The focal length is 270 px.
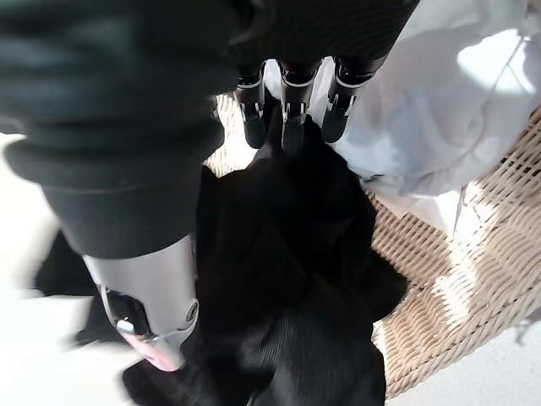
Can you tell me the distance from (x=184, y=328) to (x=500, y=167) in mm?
279

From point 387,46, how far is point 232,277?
0.111 metres

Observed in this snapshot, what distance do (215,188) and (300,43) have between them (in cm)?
8.7

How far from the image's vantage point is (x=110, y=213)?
0.210ft

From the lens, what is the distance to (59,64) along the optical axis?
0.136 feet

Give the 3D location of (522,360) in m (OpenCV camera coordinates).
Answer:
(0.272, 0.149, 0.268)

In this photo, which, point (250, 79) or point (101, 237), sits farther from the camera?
point (250, 79)

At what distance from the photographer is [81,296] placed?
0.101 metres

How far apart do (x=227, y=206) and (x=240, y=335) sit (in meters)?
0.064

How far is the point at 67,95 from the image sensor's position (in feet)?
0.145

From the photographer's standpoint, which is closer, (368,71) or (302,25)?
(302,25)

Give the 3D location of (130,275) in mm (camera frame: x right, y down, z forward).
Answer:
(-37, 17, 78)

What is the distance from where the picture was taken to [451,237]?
0.262 meters

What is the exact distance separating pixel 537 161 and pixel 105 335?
316 mm

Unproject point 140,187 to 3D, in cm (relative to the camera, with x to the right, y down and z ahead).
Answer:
(-2.7, -0.7, 6.1)

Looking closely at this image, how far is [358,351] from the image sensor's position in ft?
0.440

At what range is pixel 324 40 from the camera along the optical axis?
0.242 ft

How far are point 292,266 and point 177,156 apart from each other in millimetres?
96

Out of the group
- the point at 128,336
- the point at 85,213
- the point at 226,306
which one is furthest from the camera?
the point at 226,306

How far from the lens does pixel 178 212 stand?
0.072m

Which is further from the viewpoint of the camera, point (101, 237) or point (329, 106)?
point (329, 106)

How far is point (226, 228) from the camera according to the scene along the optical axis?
0.137 meters

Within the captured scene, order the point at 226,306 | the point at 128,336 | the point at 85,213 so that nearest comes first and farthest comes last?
1. the point at 85,213
2. the point at 128,336
3. the point at 226,306
